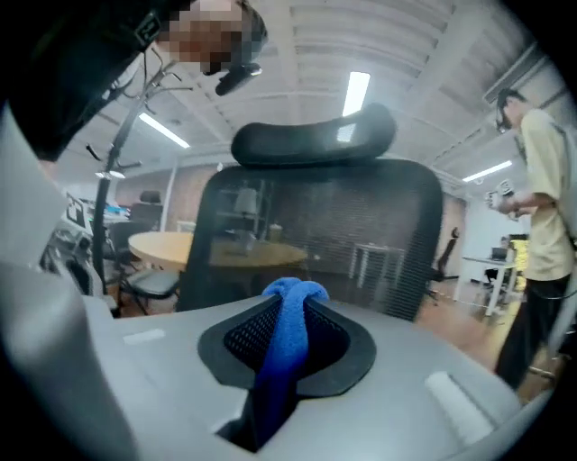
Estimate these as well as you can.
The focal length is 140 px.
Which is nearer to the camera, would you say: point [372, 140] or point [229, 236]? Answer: The nearer to the camera, of point [372, 140] and point [229, 236], is point [372, 140].
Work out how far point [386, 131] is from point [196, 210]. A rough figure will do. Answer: The segment joining point [386, 131] and point [196, 210] has a length of 396 cm.
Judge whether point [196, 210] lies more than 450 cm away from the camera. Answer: No.
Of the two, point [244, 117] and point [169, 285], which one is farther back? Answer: Looking at point [244, 117] and point [169, 285], the one further back is point [244, 117].
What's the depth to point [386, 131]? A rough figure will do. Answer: In this image, the depth of point [386, 131] is roughly 20 cm.
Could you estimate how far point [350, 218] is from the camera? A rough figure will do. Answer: Point [350, 218] lies at roughly 25 cm from the camera.
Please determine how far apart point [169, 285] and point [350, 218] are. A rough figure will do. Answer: The distance separating point [169, 285] and point [350, 218] is roughly 106 cm.
